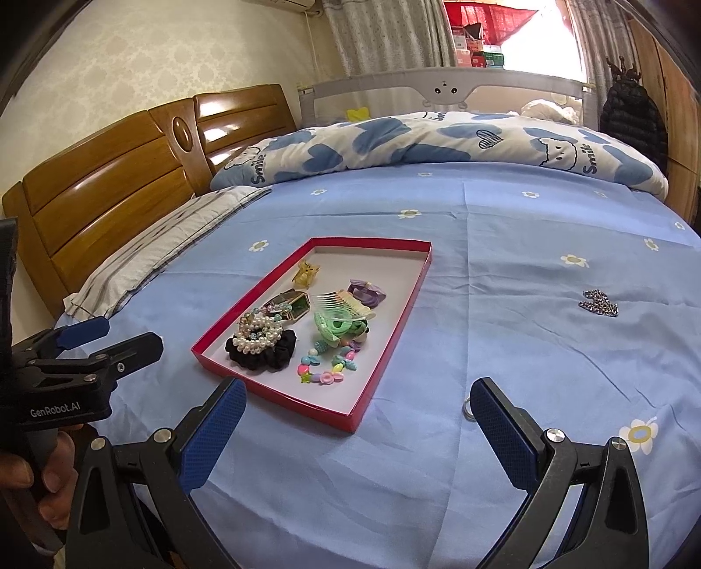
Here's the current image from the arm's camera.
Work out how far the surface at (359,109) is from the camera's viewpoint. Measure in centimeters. Somewhere near 141.5 cm.
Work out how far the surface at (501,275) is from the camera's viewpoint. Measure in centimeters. Somewhere near 32.8 cm.
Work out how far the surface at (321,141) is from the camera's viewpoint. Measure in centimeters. Somewhere near 89.4 cm.
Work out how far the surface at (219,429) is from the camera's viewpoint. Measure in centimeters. Somewhere near 8.2 cm.
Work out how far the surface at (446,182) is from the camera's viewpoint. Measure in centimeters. Somewhere near 65.5 cm.
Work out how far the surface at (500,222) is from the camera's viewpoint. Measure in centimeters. Somewhere near 44.3 cm.
